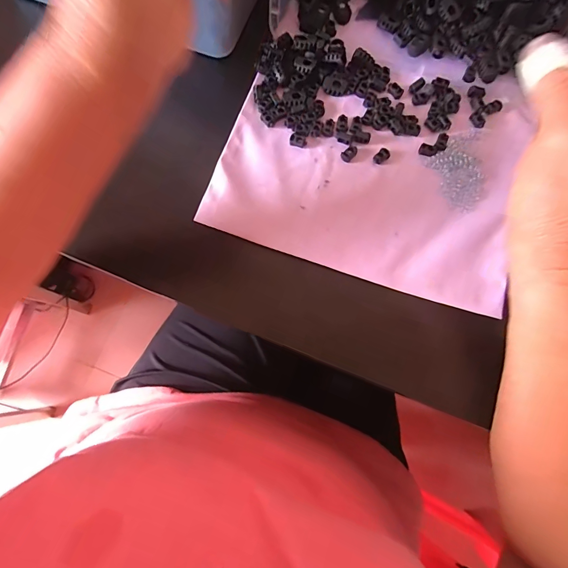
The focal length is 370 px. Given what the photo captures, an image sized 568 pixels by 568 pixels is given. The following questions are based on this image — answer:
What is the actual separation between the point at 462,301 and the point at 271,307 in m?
0.191

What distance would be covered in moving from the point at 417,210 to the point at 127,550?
0.306 metres

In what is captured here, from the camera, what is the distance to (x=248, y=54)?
36.2 centimetres

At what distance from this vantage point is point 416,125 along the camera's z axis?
33.3cm

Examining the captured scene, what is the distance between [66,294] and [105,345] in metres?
0.175

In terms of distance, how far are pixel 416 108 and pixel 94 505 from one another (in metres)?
0.384

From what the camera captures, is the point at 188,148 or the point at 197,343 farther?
the point at 197,343

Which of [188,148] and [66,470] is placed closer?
[66,470]

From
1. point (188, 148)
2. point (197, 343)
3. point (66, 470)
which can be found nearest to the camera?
point (66, 470)

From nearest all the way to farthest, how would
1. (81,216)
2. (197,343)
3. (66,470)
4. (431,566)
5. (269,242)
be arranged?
(66,470) → (81,216) → (269,242) → (197,343) → (431,566)

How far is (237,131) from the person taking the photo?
13.04 inches

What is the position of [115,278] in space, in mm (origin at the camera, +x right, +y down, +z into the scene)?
(-489, -15, 1062)

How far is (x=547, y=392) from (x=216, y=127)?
33.9 centimetres

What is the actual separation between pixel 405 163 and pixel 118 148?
0.235 m

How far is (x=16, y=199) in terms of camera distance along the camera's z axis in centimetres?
20.1

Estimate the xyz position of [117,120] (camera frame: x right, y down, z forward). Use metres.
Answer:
(-0.090, -0.089, 0.198)

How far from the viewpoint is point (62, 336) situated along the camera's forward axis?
997 mm

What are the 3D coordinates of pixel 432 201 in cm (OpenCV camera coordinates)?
(13.0, -7.3, 31.9)

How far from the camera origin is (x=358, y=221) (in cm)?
31.2

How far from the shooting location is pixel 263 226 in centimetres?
30.5

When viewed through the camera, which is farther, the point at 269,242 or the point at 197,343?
the point at 197,343

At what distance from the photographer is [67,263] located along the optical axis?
3.276ft

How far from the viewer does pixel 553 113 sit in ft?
0.615
